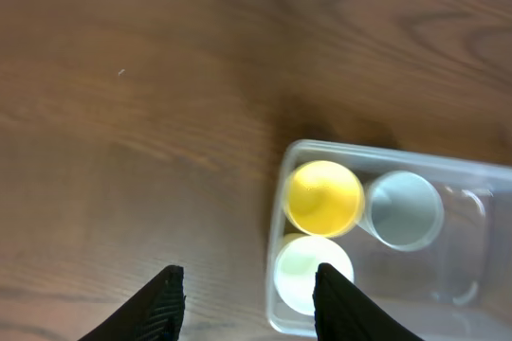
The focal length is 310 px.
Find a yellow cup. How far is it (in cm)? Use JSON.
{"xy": [322, 188], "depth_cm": 38.1}
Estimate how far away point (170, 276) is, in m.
0.084
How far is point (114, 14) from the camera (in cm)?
38.8
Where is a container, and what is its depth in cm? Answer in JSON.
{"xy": [458, 288], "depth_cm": 40.2}
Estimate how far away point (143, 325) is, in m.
0.062
